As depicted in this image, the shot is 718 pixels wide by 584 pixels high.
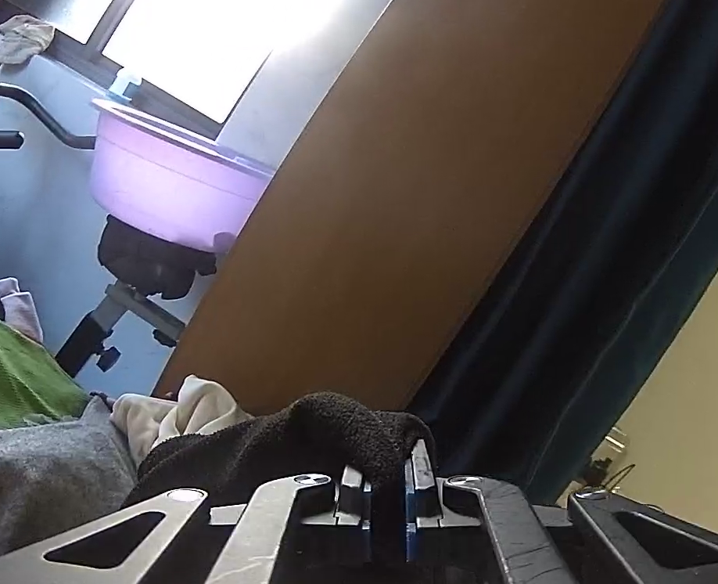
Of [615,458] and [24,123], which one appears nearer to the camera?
[24,123]

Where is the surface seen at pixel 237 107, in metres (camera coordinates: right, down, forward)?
(-0.286, -0.429, 1.292)

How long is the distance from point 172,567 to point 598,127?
29.52 inches

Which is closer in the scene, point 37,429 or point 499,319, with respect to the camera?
point 37,429

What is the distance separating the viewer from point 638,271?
586mm

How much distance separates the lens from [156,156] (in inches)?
35.07

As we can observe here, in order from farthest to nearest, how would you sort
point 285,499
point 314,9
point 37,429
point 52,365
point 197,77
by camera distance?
point 197,77 → point 314,9 → point 52,365 → point 37,429 → point 285,499

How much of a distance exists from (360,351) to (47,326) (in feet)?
3.22

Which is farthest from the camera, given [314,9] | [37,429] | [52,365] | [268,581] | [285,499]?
[314,9]

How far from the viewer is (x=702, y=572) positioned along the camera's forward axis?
0.06 metres

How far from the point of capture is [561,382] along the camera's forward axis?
621 mm

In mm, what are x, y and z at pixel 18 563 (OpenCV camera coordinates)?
(-47, 36, 63)

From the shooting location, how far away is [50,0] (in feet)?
4.46

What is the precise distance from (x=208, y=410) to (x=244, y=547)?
575mm

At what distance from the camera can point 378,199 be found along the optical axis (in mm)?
738

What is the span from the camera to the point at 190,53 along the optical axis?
1.38 m

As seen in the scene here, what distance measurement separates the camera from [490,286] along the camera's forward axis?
30.04 inches

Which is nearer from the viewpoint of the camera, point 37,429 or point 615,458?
point 37,429

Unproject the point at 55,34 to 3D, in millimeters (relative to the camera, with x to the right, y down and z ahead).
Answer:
(-854, -722, 1356)

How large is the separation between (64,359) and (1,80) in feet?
2.65

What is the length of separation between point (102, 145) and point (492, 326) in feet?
2.44

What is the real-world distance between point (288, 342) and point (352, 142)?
276 mm

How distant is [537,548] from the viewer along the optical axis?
0.240 feet
